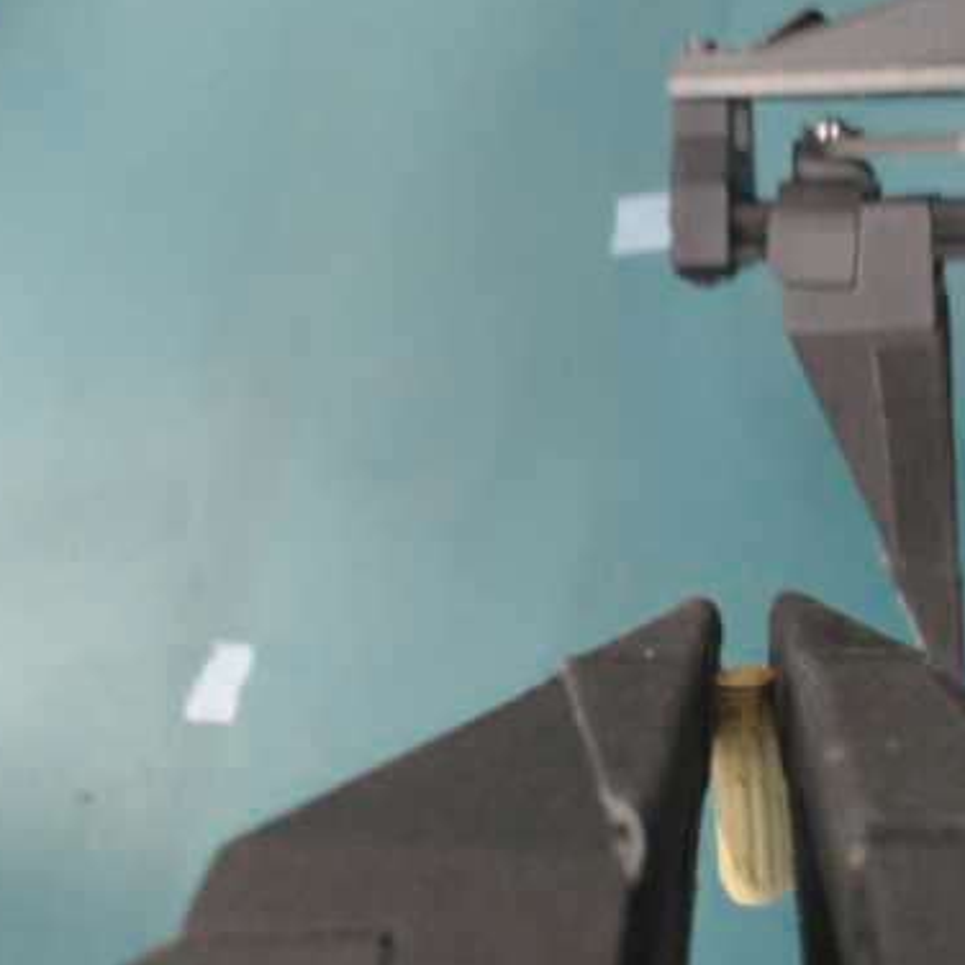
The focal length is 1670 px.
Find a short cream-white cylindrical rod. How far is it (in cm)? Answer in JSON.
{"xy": [748, 822], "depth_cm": 15.2}
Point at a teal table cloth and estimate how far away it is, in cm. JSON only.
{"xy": [309, 332], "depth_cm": 39.7}
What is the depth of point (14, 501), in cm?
37.9
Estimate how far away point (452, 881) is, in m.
0.09
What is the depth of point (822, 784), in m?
0.11
